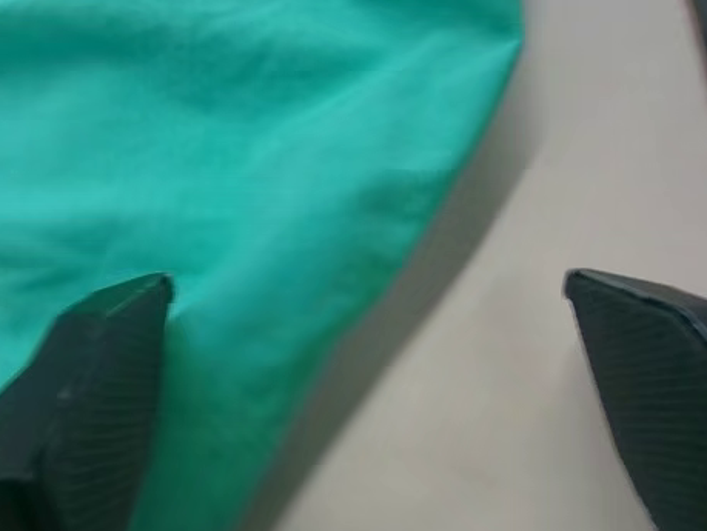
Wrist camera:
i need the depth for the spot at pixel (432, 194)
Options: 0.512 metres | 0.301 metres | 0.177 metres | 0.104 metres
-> 0.104 metres
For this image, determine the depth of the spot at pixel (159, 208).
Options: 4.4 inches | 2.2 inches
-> 4.4 inches
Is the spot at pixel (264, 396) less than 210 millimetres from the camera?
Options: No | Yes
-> Yes
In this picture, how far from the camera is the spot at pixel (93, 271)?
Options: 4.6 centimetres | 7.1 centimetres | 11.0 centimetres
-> 11.0 centimetres
